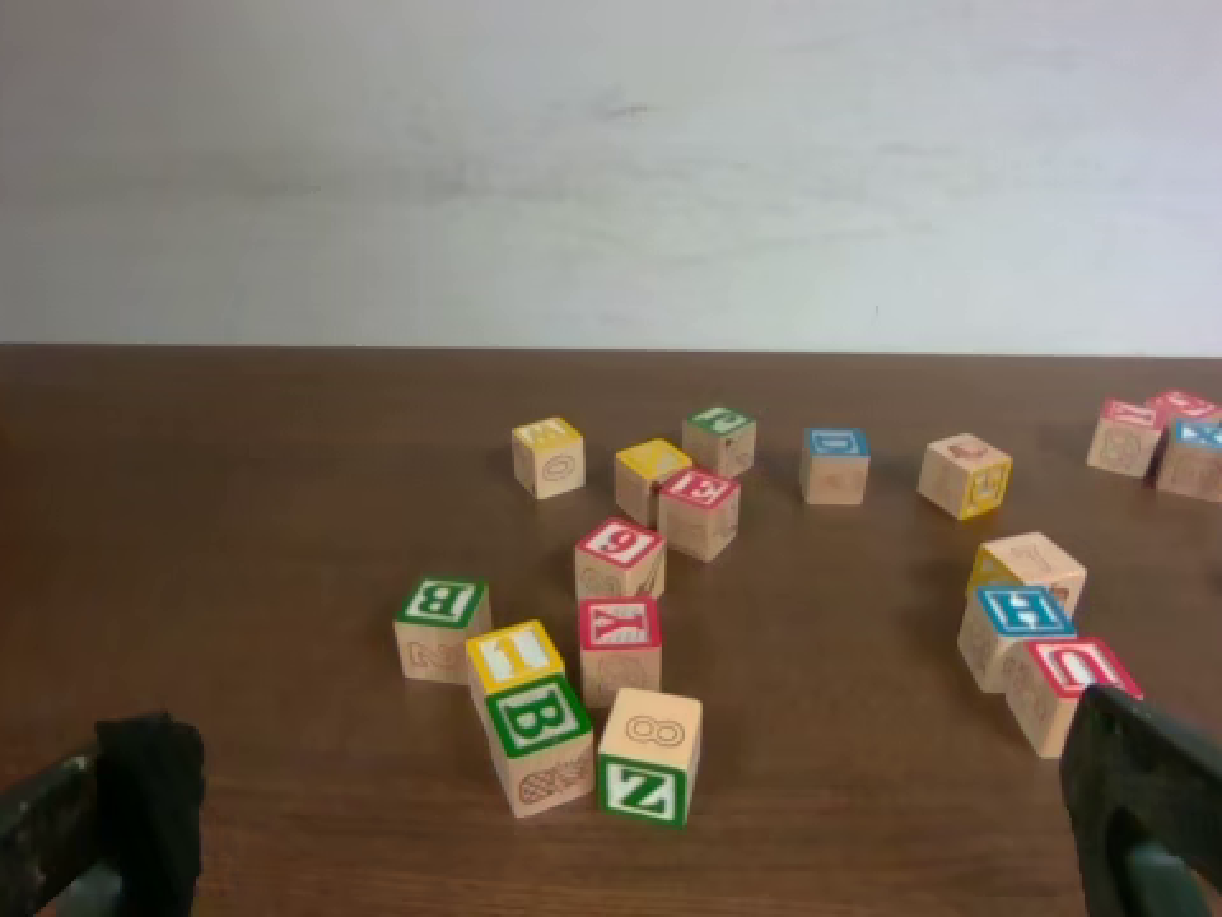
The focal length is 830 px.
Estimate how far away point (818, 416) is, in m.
0.53
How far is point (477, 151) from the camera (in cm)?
56.2
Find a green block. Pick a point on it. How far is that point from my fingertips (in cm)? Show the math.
Where the fingertips would meet: at (598, 753), depth ≈ 9.5 cm
Green block: at (642, 788), depth ≈ 26.8 cm
Ahead = object depth − fingertip depth = 26.8 − 9.5 = 17.3 cm
Right of the fingertips ≈ 1.3 cm
Down from the fingertips ≈ 7.3 cm
Straight-line distance = √(ahead² + right² + down²) = √(17.3² + 1.3² + 7.3²) = 18.8 cm
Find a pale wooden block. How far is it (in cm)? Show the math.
Pixel: (653, 727)
Opposite edges: (637, 817), (661, 694)
Apparent span = √((661 − 637)² + (817 − 694)²) = 125 px
Real span ≈ 4.0 cm
Distance = focal length × real span ÷ apparent span = 830 × 4.0 ÷ 125 = 26.6 cm
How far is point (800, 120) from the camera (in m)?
0.54
